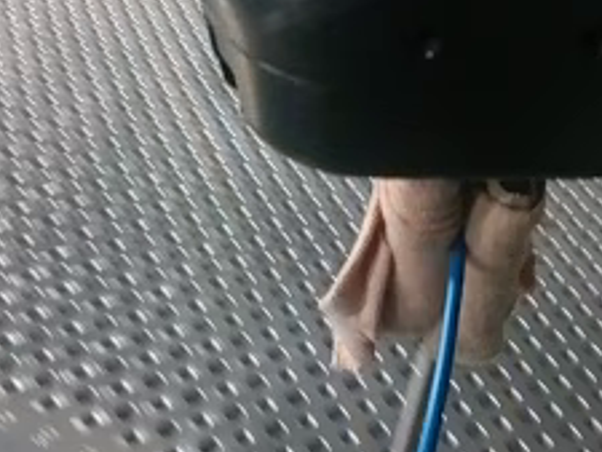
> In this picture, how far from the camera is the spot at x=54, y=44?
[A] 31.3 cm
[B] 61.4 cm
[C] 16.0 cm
B
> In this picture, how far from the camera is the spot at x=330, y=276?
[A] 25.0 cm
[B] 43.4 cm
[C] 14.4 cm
B
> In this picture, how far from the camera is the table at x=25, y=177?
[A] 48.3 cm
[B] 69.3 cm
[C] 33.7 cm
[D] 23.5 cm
A
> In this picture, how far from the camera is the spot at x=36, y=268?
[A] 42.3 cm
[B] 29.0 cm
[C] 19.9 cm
A
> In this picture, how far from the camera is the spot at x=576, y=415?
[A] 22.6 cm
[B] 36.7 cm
B
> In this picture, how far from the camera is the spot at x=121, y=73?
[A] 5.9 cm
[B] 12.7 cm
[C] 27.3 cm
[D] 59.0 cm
D
